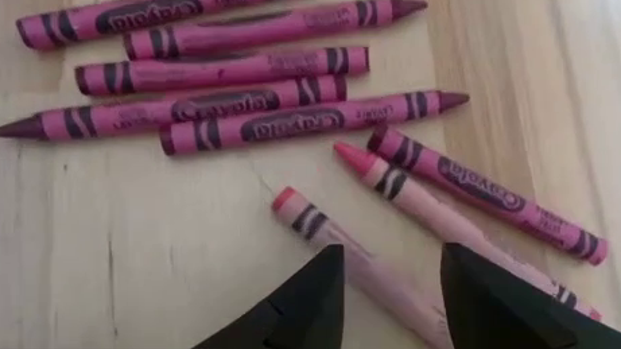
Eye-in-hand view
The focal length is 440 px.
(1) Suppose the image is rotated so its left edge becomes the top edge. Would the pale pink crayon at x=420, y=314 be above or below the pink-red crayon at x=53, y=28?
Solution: Below
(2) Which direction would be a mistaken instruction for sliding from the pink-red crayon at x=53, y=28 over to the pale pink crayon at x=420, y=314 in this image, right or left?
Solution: Left
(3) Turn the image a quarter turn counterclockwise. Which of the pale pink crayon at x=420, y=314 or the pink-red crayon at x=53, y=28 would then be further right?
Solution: The pale pink crayon
